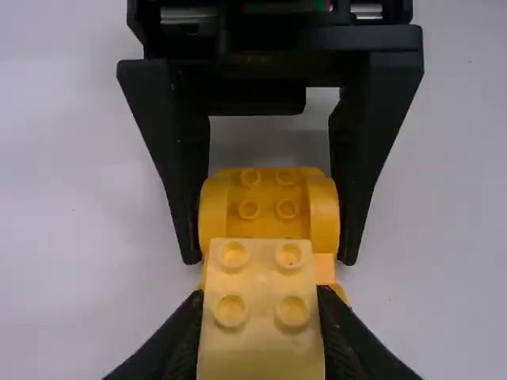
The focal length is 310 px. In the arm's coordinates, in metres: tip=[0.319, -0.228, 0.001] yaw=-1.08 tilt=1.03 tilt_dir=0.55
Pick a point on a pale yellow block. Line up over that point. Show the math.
Pale yellow block: pixel (261, 304)
Where the gripper would land: (261, 305)
Gap right in the image ≈ 0.000 m
Gap up in the image ≈ -0.002 m
Image right, in the arm's axes = (cos(yaw), sin(yaw)) = (cos(-1.08), sin(-1.08)) = (0.471, -0.882)
Image up, in the arm's axes = (-sin(yaw), cos(yaw)) = (0.882, 0.471)
Move = gap right × image right + gap up × image up = 0.000 × (0.471, -0.882) + (-0.002) × (0.882, 0.471) = (-0.002, -0.001) m
New position = tip + move = (0.319, -0.228) + (-0.002, -0.001) = (0.317, -0.229) m
Length of the move = √((-0.002)² + (-0.001)²) = 0.002 m
Lined up already (within 0.02 m)? 0.002 < 0.02, so yes
